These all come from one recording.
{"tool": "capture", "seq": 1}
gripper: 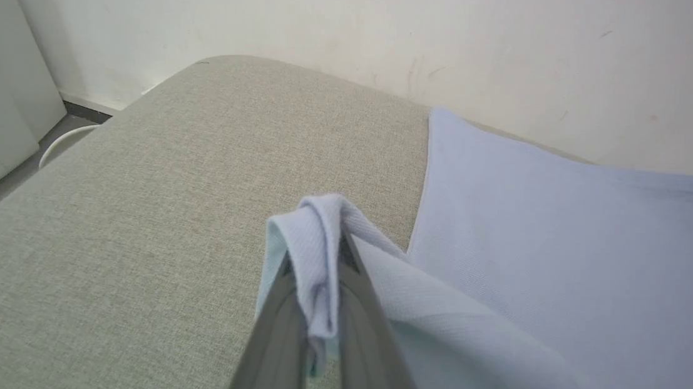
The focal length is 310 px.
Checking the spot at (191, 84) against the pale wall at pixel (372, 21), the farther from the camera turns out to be the pale wall at pixel (372, 21).
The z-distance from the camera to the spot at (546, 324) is 7.8 inches.
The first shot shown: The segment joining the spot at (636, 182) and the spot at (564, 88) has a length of 9.2 inches.
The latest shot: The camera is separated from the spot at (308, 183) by 9.6 inches.
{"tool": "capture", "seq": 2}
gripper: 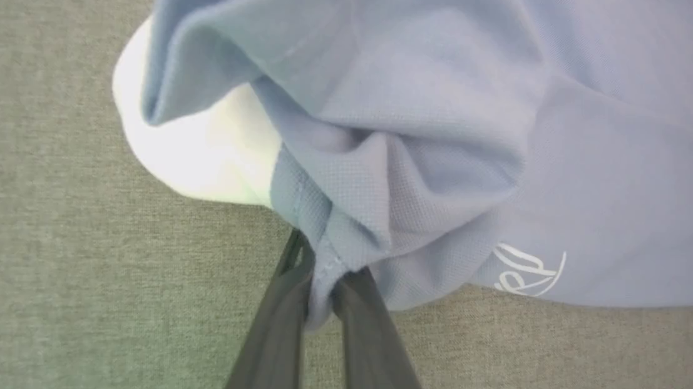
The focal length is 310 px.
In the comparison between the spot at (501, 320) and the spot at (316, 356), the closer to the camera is the spot at (316, 356).
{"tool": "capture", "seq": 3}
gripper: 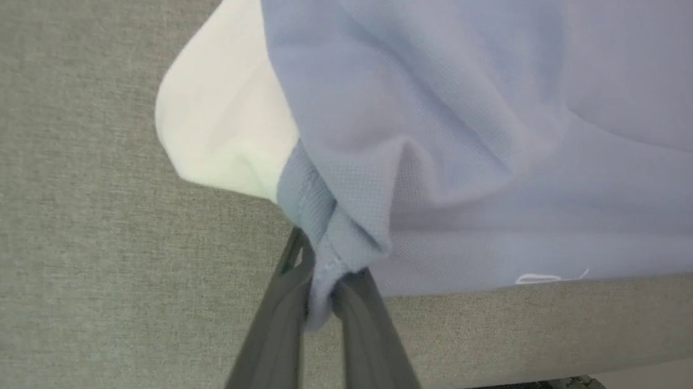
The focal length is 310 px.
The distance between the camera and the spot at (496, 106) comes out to 5.4 inches.
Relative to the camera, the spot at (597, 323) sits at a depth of 7.2 inches.
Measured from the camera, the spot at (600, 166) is 6.5 inches away.
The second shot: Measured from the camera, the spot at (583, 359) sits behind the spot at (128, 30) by 1.2 inches.
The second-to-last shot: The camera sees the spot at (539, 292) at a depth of 5.6 inches.
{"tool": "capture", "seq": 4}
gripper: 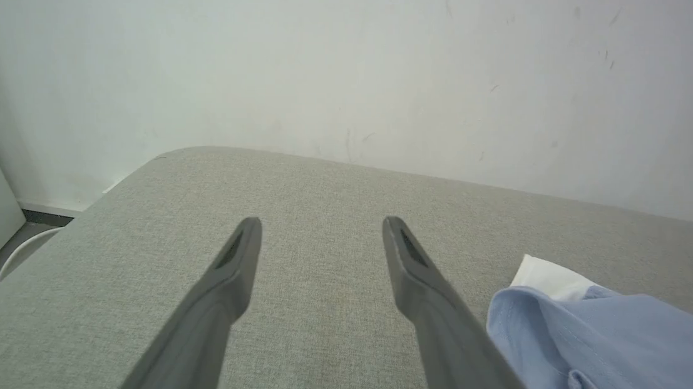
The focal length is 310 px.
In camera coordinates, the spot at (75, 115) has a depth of 24.2 inches.
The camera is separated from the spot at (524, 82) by 20.9 inches.
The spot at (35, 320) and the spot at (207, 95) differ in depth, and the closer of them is the spot at (35, 320).
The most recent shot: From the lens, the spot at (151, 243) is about 10.5 inches away.
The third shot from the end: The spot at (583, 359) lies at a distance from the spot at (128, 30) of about 10.0 inches.
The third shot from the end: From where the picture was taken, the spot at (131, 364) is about 3.8 inches away.
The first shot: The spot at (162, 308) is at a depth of 6.4 inches.
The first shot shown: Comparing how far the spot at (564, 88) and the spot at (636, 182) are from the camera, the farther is the spot at (564, 88).
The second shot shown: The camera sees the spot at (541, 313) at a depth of 5.7 inches.
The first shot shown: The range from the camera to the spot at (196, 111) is 11.4 inches.
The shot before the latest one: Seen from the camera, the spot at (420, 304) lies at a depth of 6.1 inches.
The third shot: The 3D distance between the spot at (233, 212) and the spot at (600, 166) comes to 7.4 inches.
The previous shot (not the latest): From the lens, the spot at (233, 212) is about 4.9 inches away.
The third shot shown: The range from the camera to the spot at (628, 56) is 7.1 inches.
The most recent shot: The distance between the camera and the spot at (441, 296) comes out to 2.8 inches.
